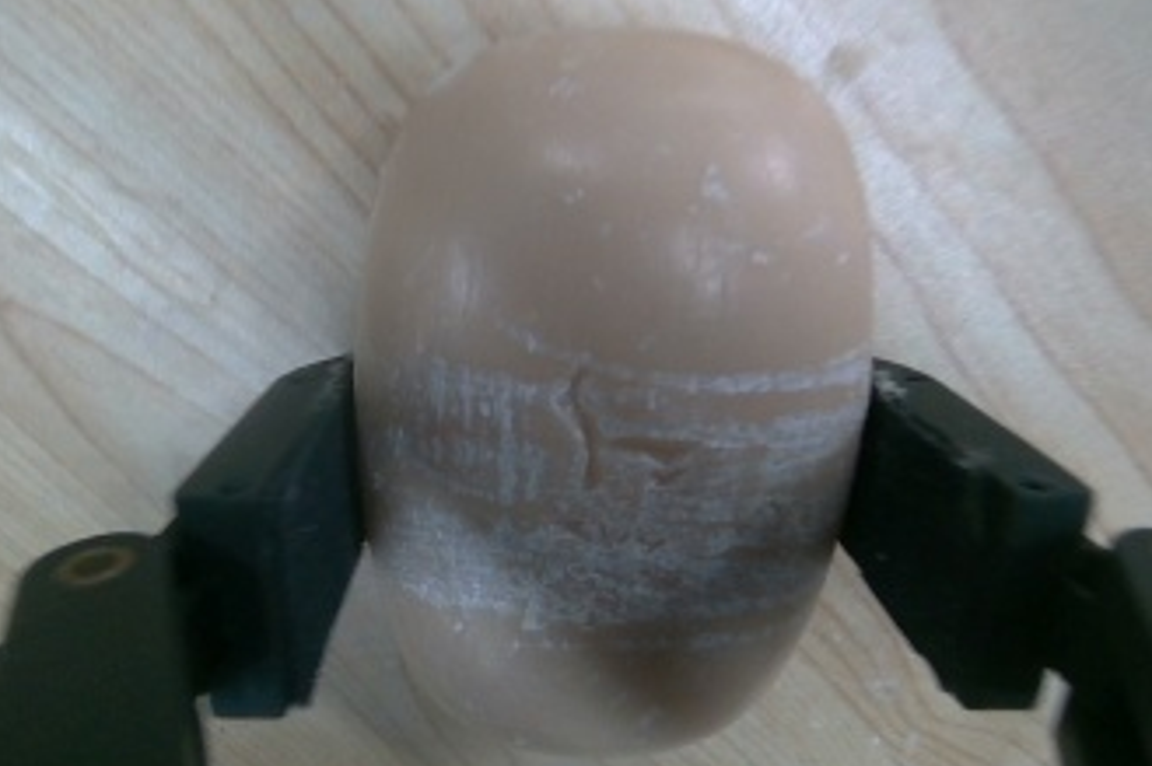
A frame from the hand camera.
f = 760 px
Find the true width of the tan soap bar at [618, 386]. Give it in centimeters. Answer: 5.4 centimeters
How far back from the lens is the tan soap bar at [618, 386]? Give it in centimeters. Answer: 7.0 centimeters
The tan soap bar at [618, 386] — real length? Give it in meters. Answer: 0.076 meters
